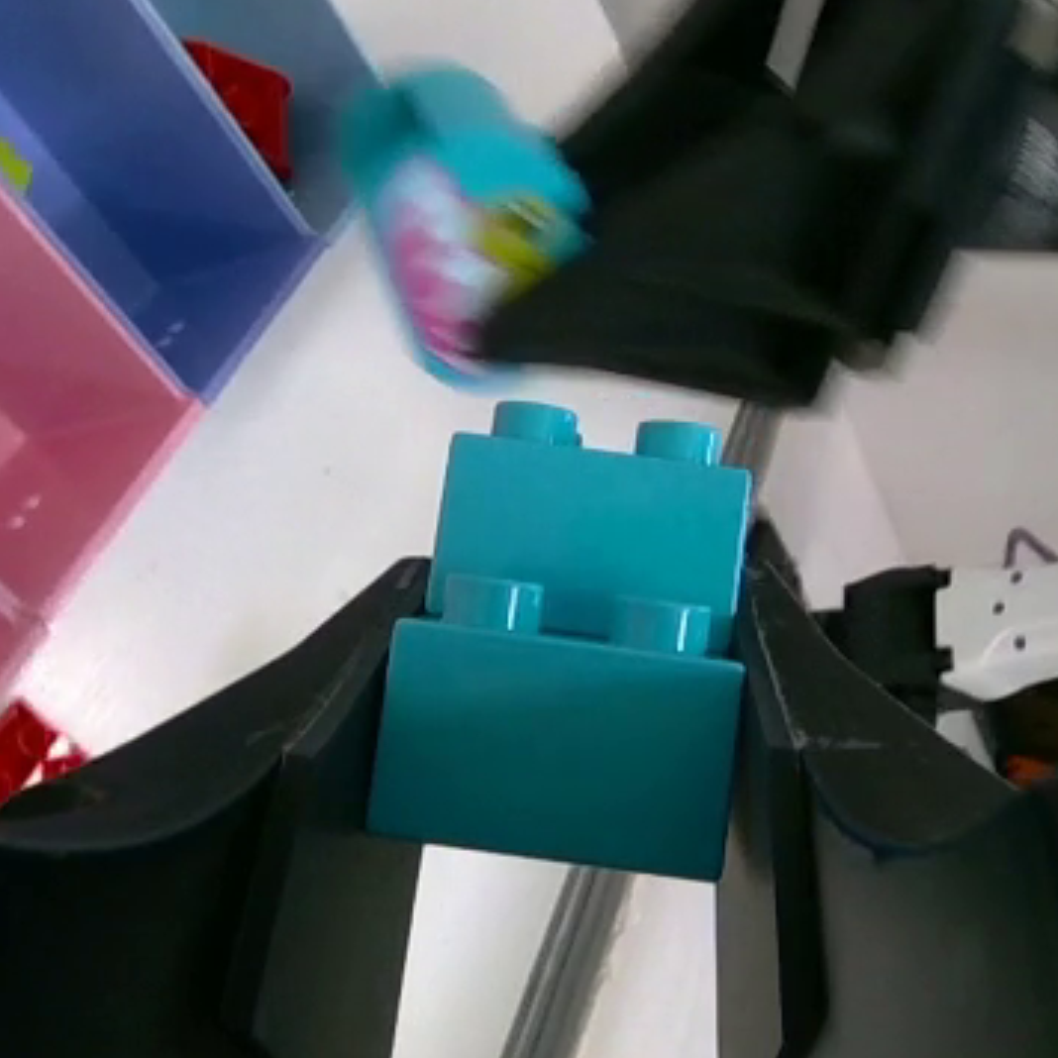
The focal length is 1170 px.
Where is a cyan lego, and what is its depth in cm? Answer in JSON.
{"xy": [566, 705], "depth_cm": 10.5}
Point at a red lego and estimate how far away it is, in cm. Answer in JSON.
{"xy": [257, 90], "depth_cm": 39.5}
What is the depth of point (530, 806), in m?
0.104
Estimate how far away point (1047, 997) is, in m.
0.040
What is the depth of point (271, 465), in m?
0.432
